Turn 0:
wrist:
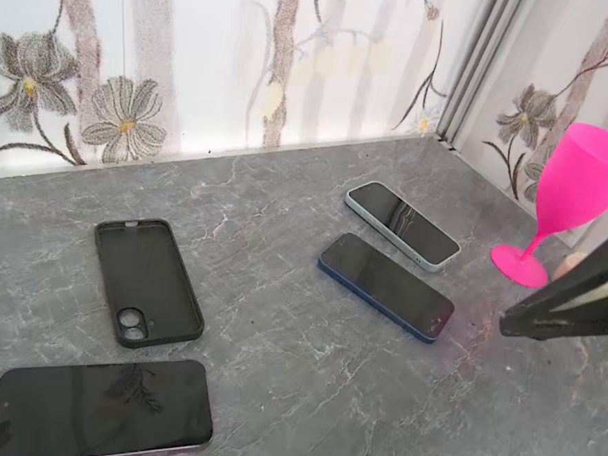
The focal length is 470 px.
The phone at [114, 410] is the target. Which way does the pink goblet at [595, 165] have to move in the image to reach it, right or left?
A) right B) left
B
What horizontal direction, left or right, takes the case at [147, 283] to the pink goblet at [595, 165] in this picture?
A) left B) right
B
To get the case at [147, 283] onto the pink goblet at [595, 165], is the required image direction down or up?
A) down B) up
B
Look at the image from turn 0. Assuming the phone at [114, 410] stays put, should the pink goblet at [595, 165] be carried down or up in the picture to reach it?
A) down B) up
A
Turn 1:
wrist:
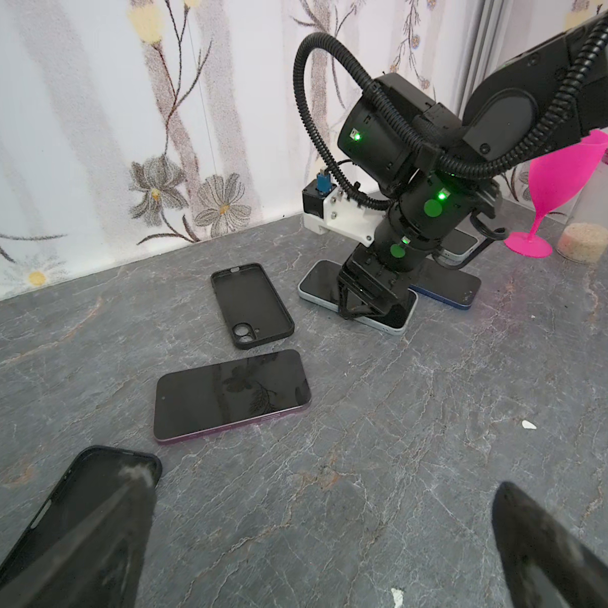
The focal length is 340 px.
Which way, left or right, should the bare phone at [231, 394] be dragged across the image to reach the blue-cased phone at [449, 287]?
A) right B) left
A
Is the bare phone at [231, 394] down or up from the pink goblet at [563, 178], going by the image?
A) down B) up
A
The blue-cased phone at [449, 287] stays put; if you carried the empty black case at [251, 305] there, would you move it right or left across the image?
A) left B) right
B
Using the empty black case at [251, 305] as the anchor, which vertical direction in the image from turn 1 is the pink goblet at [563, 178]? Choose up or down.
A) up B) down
A
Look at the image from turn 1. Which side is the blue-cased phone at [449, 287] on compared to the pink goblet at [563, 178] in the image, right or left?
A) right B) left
B
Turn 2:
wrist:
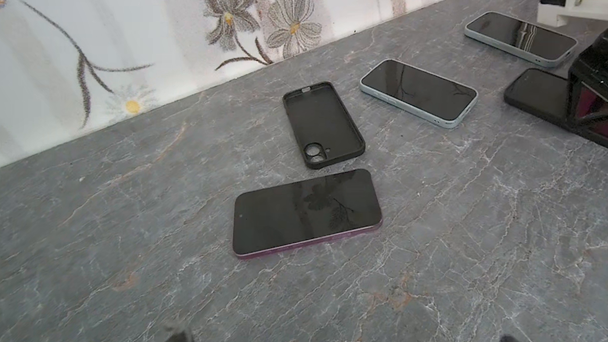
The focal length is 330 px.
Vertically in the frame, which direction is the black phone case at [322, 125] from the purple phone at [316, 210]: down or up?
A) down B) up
B
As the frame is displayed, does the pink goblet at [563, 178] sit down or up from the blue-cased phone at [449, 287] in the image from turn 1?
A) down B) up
B
